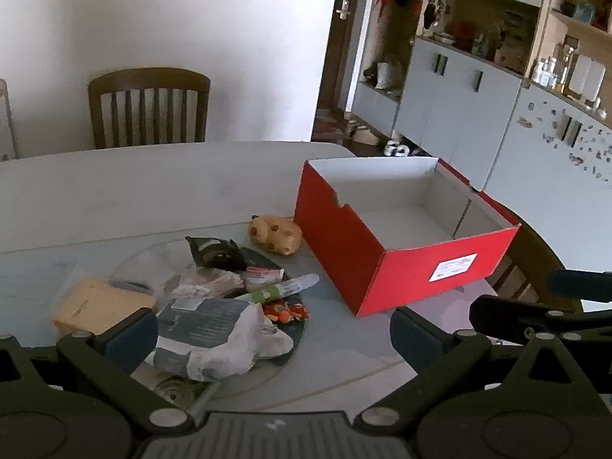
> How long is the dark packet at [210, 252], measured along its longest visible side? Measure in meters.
0.072
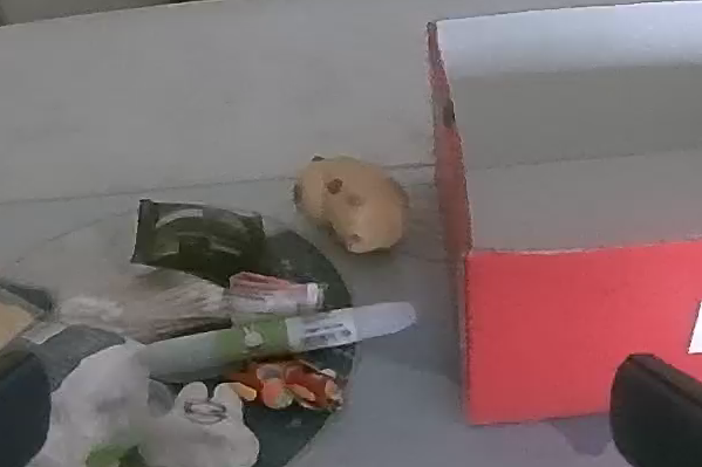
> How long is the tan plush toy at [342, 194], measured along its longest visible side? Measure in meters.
0.069
